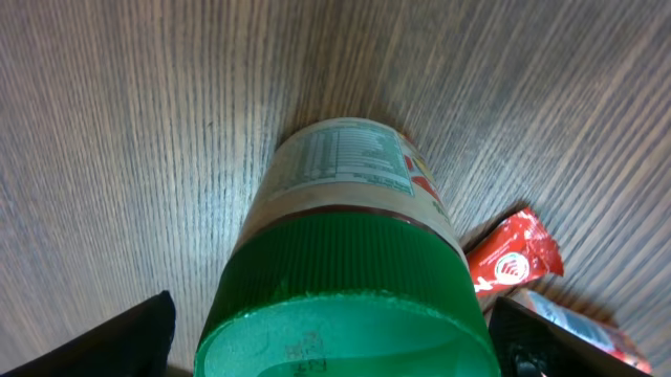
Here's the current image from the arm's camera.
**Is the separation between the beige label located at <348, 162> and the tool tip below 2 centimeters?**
no

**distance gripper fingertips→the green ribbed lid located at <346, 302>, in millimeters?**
Estimated at 38 millimeters.

